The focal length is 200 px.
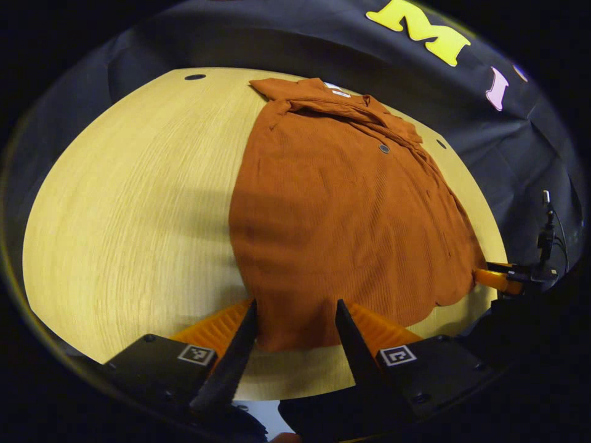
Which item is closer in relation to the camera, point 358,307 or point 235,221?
point 358,307

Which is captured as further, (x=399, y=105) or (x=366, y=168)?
(x=399, y=105)

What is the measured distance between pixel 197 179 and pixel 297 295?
15.0 centimetres

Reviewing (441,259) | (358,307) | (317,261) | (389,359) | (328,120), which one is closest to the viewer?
(389,359)

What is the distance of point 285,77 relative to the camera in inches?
15.19

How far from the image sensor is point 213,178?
0.581ft

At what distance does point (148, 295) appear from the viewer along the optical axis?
11.0cm

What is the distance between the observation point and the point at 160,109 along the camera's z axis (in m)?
0.21

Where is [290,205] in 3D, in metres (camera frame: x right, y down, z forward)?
(-0.004, -0.016, 0.181)

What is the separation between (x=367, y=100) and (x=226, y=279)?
55.7 centimetres

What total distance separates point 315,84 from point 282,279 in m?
0.48

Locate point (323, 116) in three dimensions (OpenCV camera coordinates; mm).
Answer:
(45, -200, 285)

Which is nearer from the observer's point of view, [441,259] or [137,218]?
[137,218]

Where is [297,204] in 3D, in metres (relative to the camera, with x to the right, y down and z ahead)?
(0.002, -0.018, 0.184)

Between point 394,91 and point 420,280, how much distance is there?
2.286 ft

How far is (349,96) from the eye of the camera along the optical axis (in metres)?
0.41

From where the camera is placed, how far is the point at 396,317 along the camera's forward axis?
152mm

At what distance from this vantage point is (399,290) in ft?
0.54

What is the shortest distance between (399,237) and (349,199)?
0.246 feet

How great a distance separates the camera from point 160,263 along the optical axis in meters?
0.13

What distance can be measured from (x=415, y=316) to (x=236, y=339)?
181 millimetres

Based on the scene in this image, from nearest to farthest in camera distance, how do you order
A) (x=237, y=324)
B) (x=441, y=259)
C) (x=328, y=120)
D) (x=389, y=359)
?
(x=389, y=359), (x=237, y=324), (x=441, y=259), (x=328, y=120)

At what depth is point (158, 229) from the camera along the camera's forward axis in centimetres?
13.8
